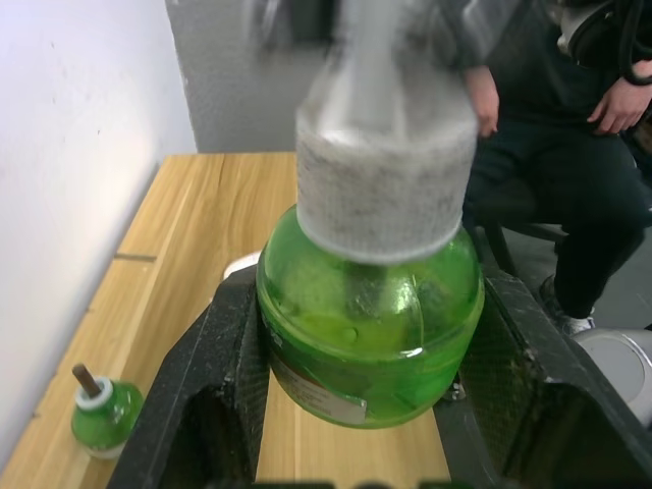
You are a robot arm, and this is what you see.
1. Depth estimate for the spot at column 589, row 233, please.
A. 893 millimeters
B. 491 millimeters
A
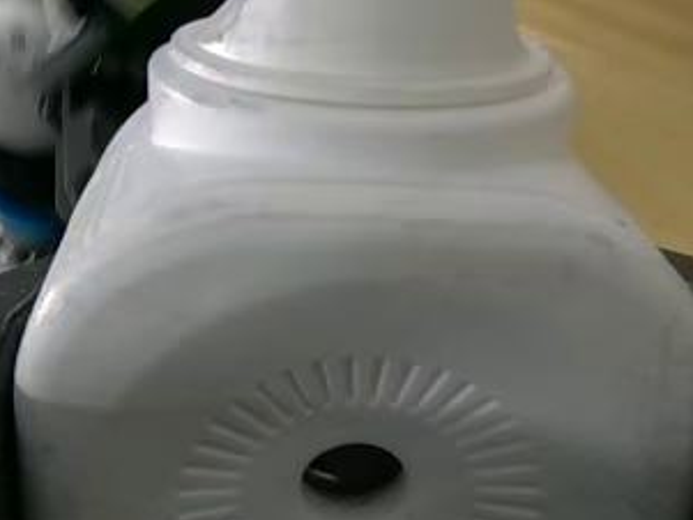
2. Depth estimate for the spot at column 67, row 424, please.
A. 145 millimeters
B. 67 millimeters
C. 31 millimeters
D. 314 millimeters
B
